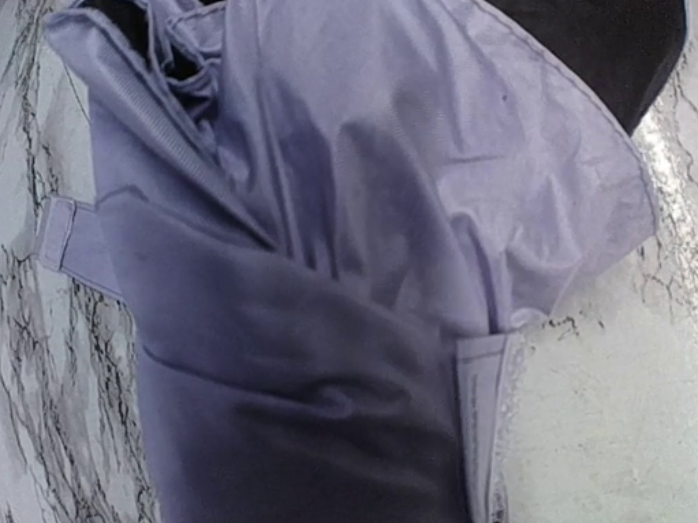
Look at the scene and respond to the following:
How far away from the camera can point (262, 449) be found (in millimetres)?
100

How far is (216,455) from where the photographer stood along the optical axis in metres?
0.099

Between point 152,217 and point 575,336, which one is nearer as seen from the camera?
point 575,336

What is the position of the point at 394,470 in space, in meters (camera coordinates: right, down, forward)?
(0.010, 0.046, 0.095)

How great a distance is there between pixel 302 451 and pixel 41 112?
208mm

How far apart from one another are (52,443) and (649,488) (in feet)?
0.710

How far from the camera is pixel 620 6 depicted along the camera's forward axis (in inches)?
3.50

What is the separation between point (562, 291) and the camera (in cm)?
9.3

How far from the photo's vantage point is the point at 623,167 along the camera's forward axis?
0.084m

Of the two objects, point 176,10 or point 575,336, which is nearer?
point 575,336

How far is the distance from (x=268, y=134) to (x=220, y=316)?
1.84 inches

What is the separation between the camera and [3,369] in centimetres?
18.4

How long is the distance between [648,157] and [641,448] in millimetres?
68

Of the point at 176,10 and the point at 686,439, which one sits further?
the point at 176,10

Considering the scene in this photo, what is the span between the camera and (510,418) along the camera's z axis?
9.9 cm

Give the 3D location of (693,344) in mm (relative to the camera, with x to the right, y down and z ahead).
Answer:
(78, 19, 84)

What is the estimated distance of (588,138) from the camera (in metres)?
0.086

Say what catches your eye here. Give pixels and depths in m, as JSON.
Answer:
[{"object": "strap", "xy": [59, 232], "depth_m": 0.169}]
